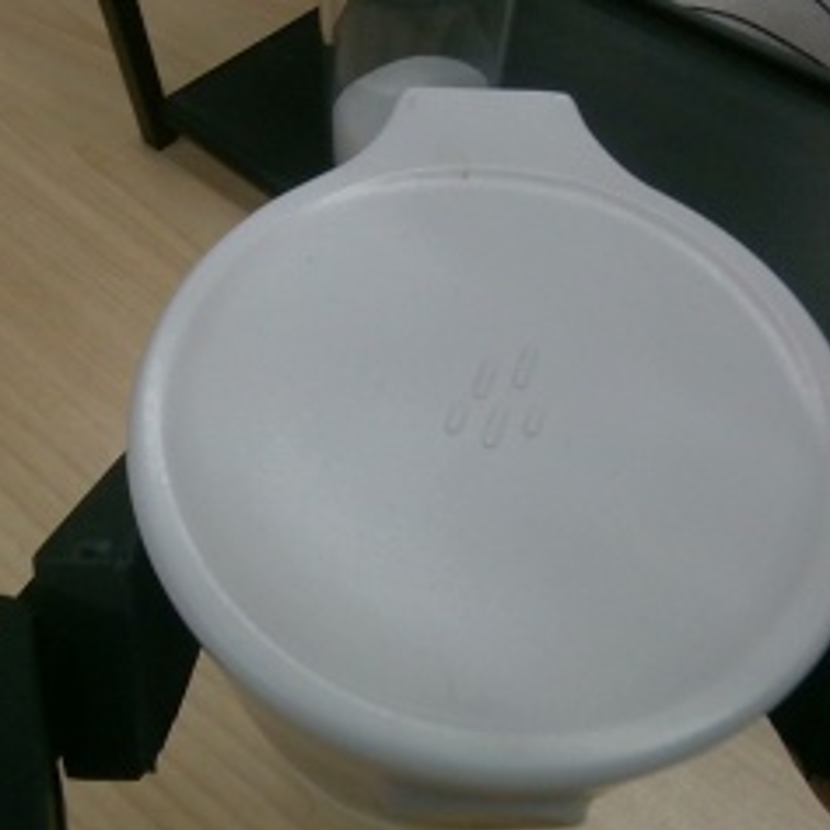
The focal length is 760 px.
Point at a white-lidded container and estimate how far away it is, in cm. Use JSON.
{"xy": [499, 453], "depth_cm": 7.1}
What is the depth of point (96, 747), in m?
0.073
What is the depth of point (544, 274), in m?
0.081
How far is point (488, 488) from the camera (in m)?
0.069
